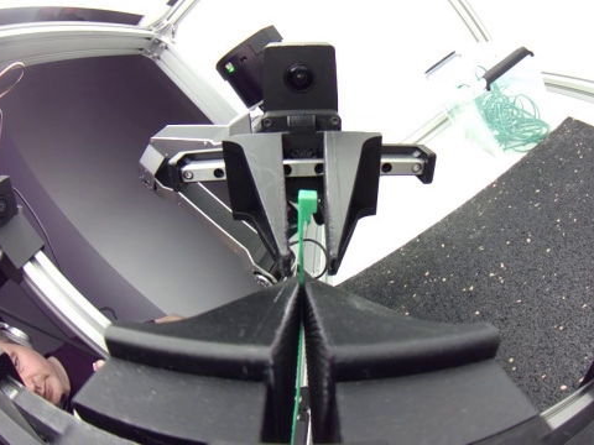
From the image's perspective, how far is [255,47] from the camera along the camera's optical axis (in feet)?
0.669

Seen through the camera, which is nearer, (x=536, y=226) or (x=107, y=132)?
(x=536, y=226)

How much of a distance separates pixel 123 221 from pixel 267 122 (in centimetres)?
145.9

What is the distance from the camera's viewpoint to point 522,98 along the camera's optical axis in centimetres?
31.4

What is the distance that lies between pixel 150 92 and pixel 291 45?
6.336 feet

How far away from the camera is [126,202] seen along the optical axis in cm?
134.2

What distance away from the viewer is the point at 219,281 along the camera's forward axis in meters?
1.594

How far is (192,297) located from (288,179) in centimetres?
147.3

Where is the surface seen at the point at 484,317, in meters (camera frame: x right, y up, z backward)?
(0.215, -0.113, -0.260)

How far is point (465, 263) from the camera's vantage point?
33.6 centimetres

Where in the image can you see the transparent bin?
(503, 105)

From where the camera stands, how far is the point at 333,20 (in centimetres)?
62.0

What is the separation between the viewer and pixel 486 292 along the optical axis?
0.279 metres

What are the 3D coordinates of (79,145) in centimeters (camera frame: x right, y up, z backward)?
(-122.7, 41.3, -119.1)

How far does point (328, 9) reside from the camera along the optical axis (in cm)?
60.4

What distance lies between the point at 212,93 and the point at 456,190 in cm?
69.1

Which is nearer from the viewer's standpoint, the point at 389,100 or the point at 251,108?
the point at 251,108

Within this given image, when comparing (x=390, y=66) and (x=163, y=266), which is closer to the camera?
(x=390, y=66)
